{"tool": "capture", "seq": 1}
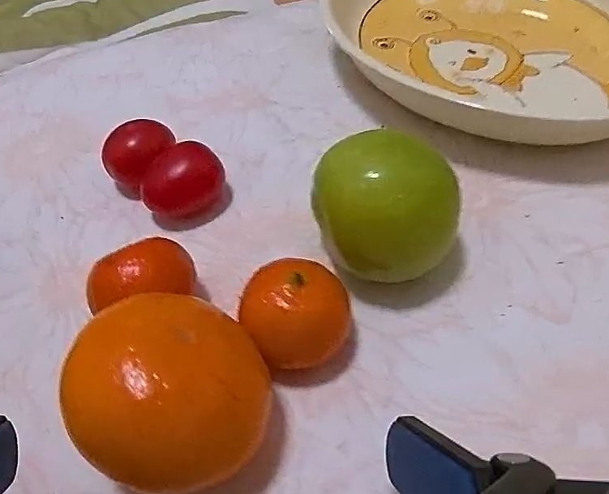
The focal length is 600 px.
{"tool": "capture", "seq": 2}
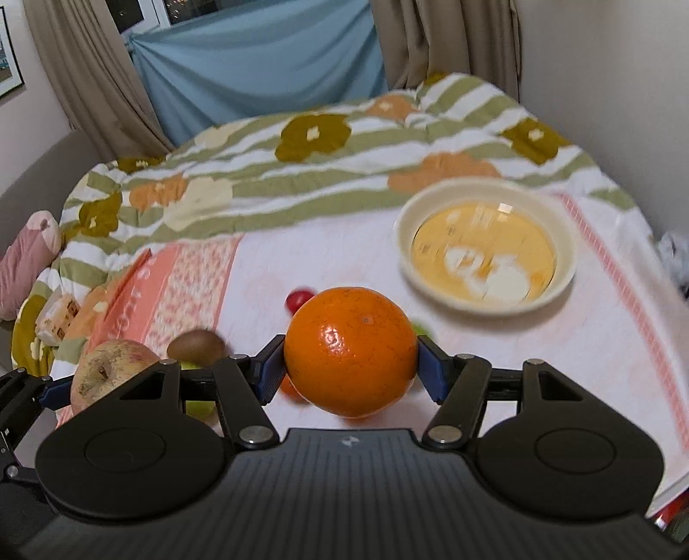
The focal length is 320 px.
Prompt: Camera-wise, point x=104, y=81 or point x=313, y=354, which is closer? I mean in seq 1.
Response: Point x=313, y=354

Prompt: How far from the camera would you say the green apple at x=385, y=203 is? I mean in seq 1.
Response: 0.190 metres

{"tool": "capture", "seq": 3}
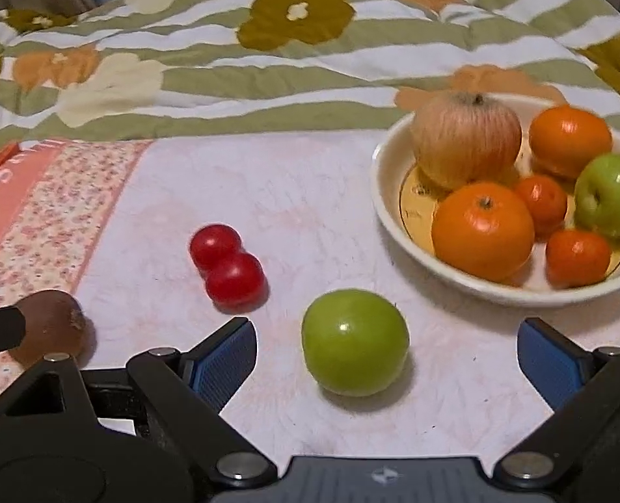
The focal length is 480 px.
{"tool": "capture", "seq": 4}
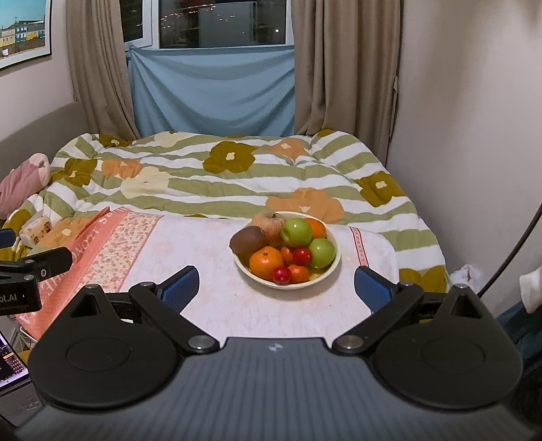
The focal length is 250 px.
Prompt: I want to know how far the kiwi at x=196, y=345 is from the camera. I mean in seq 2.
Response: 0.269 metres

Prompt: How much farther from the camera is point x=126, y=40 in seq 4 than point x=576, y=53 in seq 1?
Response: 0.919 metres

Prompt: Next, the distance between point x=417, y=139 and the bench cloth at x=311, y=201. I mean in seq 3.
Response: 0.086 metres

